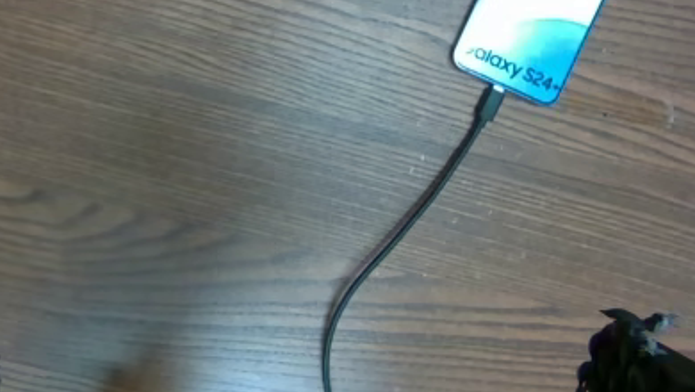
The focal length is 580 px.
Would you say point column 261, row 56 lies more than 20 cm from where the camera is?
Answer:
yes
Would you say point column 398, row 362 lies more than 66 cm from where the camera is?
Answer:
no
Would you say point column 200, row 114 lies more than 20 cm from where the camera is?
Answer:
yes
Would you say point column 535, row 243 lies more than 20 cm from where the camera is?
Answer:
yes
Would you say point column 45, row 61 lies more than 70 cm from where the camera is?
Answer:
no
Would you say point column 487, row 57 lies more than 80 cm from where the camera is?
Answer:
no
